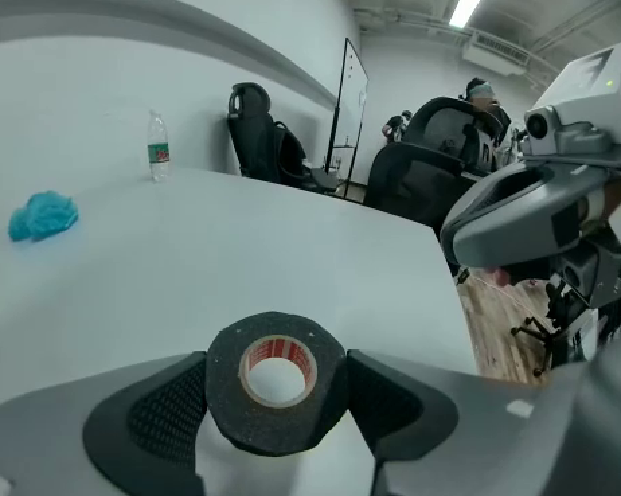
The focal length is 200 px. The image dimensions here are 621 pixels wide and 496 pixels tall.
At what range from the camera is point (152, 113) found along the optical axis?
0.415 metres

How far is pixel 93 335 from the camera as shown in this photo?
0.116 metres

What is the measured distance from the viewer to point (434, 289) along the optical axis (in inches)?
11.46

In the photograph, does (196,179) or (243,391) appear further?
(196,179)

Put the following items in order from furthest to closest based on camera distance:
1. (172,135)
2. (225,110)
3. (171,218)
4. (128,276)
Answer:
(225,110) → (172,135) → (171,218) → (128,276)

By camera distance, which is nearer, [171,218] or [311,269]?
[311,269]

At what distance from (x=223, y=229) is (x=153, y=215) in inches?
6.41

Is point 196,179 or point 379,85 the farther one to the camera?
point 379,85

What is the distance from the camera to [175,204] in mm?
383

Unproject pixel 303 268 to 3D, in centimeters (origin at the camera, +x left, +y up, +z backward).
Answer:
(1.0, -2.8, -27.7)

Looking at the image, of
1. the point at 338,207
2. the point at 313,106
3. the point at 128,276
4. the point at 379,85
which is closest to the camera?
the point at 128,276

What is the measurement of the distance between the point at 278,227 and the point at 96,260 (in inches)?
12.02

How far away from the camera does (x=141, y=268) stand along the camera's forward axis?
0.207 meters

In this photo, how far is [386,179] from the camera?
53.5 cm

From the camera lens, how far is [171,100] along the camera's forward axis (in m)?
0.696

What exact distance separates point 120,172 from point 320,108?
2630 mm

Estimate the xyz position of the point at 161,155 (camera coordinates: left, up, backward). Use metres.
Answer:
(0.427, 0.286, -0.475)

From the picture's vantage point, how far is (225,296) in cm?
20.5

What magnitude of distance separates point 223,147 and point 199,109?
0.293m

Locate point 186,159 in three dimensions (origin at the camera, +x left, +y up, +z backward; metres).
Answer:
(0.637, 0.483, -0.900)

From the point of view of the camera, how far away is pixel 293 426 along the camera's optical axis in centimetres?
6.6

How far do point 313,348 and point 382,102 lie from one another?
4.385m

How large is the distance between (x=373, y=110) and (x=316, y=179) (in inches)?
138.98
